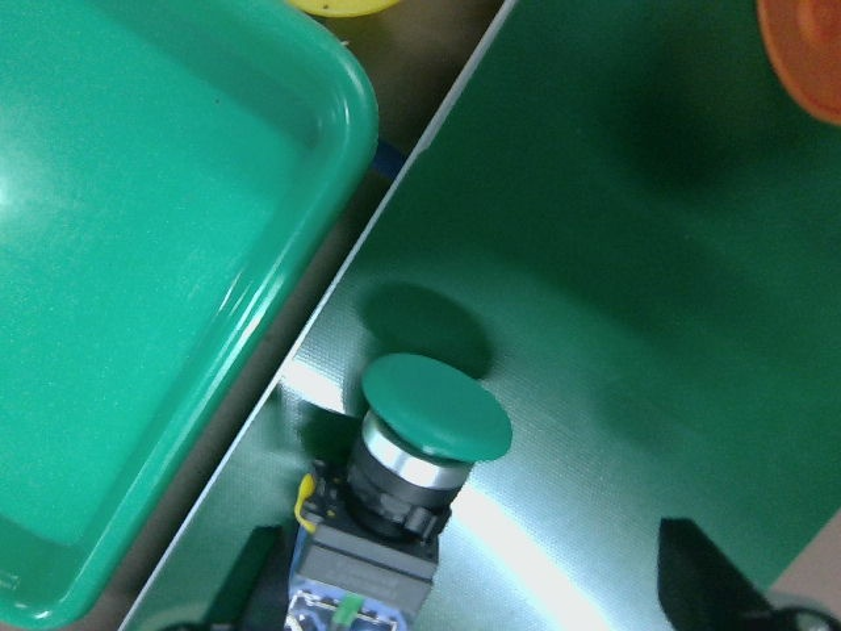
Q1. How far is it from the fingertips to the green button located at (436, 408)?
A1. 4.1cm

